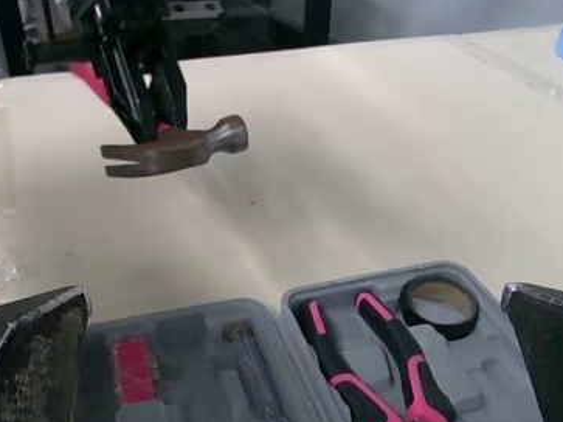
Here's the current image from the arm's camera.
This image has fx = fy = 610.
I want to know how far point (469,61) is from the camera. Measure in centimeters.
Somewhere near 75.6 centimeters.

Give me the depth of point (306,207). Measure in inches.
17.5 inches.

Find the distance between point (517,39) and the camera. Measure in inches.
Approximately 32.9 inches.

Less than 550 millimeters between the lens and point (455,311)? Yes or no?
Yes

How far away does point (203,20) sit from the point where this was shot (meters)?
About 0.366 meters from the camera.

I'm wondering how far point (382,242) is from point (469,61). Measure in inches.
Around 16.8 inches.

